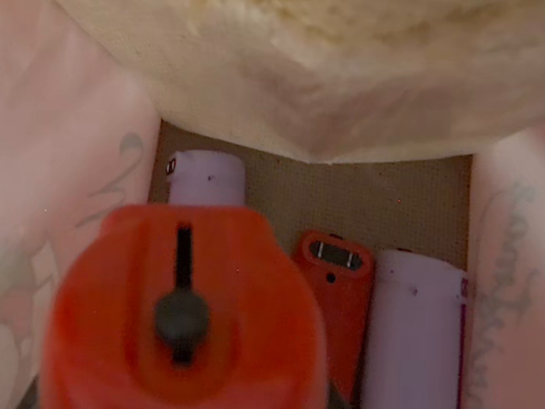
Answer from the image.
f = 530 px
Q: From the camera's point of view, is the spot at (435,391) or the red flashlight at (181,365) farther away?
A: the spot at (435,391)
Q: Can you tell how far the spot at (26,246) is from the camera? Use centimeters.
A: 17.5 centimeters
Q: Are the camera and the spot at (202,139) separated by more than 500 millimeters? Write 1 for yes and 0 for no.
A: 0
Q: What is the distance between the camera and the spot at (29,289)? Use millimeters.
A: 185 millimeters
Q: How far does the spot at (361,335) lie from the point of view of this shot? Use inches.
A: 9.7 inches
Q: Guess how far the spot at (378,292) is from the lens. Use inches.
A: 9.8 inches
